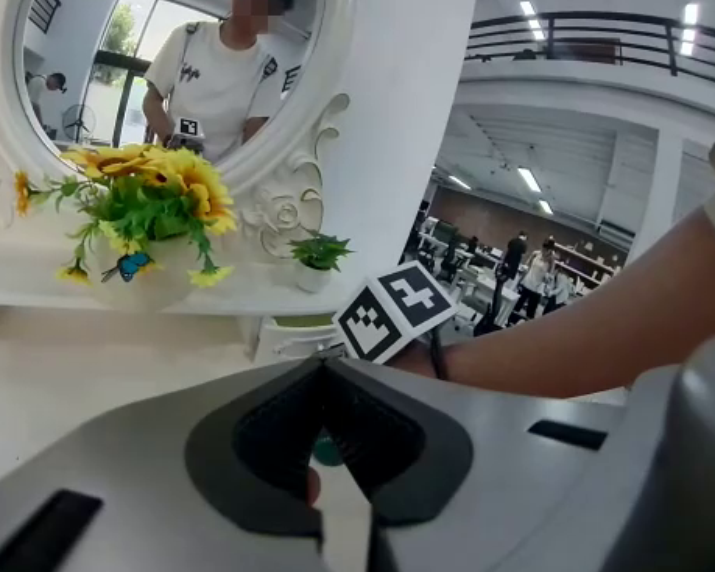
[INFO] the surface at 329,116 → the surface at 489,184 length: 532 cm
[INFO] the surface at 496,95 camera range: 182 cm
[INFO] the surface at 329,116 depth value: 31 cm
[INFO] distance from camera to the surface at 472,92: 198 cm
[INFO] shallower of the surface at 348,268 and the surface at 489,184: The surface at 348,268
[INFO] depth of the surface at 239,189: 29 cm
